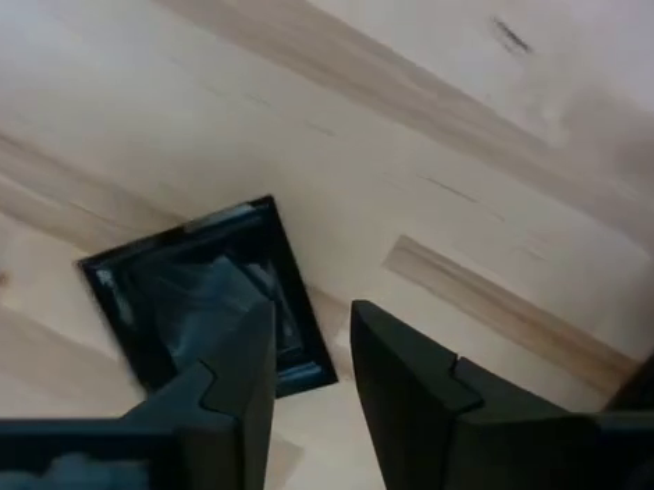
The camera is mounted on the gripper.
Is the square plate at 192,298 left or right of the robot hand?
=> left
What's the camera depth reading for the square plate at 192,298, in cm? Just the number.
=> 14.0
